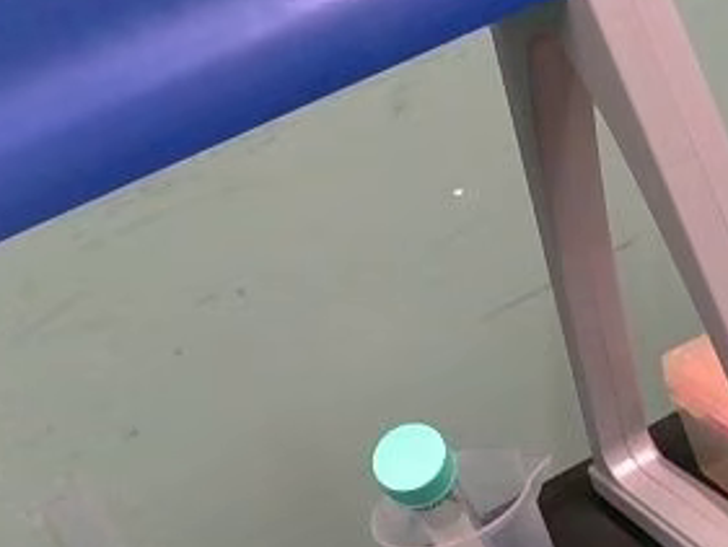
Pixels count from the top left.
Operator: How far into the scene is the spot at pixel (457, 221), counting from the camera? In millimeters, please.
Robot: Depth: 691 mm.
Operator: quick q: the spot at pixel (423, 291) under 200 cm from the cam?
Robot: Yep.
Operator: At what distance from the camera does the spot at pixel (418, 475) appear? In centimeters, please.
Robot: Somewhere near 29.4 cm.
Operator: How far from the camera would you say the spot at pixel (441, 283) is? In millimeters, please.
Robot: Roughly 701 mm from the viewpoint.
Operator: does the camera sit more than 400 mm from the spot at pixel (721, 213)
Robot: Nope.
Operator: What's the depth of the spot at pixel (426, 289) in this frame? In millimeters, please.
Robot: I'd say 699 mm.
